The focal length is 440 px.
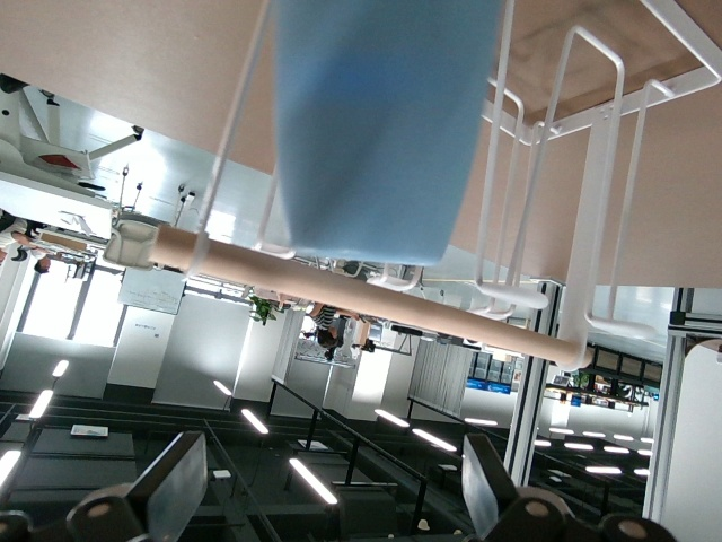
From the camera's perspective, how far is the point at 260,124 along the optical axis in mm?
458

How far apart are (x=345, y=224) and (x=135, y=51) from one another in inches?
12.19

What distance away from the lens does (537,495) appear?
0.115m

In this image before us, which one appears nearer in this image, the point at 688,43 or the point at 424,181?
the point at 424,181

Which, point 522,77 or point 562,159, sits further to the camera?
point 562,159

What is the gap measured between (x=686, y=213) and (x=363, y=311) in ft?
1.392

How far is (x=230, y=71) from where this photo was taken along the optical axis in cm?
36.0

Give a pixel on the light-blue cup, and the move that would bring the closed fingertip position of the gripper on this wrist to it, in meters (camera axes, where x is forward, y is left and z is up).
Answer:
(378, 124), offset (0.001, -0.016, 0.119)

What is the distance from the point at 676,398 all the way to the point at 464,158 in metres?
1.506

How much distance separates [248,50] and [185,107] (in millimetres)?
167

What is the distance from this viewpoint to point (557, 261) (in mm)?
763

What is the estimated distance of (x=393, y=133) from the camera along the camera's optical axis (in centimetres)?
16.6

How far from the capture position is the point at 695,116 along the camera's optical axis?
288 mm

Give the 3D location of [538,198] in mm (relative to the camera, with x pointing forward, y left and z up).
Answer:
(495, -198, 88)

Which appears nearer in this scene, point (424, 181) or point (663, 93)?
point (424, 181)

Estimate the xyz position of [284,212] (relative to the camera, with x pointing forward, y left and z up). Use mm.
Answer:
(180, 33, 26)

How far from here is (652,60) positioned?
0.808 ft

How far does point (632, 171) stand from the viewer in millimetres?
248
